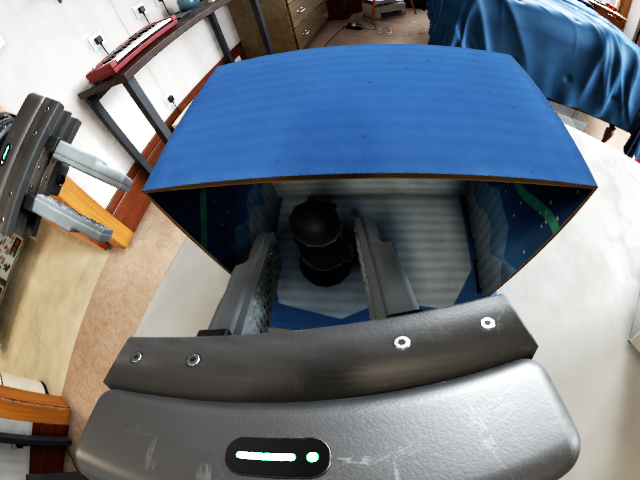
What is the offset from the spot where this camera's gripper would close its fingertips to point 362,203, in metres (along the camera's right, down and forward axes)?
(0.035, -0.029, 0.068)

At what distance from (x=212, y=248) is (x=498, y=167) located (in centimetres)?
12.9

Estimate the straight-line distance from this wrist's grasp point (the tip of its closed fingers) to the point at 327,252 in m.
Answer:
0.016

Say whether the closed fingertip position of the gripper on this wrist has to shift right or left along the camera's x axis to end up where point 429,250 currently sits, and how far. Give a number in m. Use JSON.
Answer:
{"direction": "right", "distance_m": 0.081}

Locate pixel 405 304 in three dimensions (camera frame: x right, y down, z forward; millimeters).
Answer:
(27, 20, 83)

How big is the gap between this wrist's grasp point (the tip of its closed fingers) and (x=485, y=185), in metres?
0.118

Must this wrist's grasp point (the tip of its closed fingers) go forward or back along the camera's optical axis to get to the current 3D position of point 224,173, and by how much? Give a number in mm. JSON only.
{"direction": "back", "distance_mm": 69}

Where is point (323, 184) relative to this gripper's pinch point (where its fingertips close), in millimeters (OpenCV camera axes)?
(4, -44, 65)

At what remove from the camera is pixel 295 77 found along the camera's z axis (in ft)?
0.348

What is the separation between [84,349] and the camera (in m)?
1.053

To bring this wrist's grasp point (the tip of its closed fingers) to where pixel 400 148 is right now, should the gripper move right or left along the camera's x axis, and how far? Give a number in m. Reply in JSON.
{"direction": "right", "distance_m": 0.025}

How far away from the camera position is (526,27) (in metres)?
0.778

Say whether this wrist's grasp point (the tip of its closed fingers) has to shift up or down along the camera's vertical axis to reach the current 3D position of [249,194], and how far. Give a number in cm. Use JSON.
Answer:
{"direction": "up", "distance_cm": 3.0}

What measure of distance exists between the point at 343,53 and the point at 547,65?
154.8 centimetres

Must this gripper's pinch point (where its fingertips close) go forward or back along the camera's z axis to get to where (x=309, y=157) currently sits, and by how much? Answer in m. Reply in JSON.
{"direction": "back", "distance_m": 0.072}

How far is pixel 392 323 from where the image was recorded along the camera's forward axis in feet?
0.204

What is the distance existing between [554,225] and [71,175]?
1.509 metres

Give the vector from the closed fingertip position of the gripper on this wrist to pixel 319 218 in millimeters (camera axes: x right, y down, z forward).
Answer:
(1, -12, -7)

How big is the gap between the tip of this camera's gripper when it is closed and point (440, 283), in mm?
93

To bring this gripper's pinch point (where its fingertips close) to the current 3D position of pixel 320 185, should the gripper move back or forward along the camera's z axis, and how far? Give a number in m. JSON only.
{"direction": "forward", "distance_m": 0.066}
